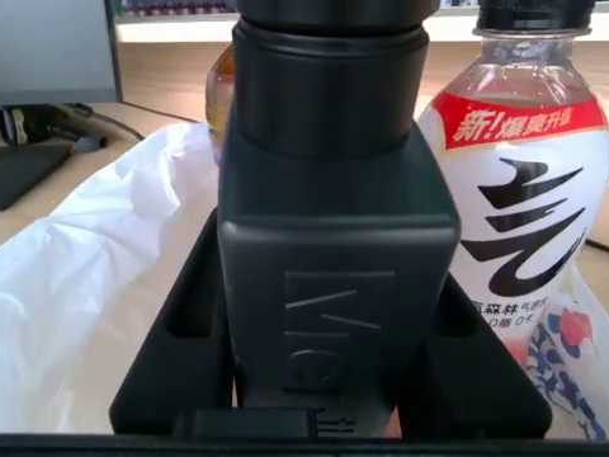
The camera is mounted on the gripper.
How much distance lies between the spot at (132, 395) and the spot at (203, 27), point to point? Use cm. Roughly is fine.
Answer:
I'd say 39 centimeters.
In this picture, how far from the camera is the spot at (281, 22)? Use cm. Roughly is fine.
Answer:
Estimated at 5 centimeters.
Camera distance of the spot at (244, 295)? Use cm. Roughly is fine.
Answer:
That's 6 centimeters.
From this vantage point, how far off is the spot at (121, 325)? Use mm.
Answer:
Maybe 168 millimeters.
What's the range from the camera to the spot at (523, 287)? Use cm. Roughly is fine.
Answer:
It's about 14 centimeters away.
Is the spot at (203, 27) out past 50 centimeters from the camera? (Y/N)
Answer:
N
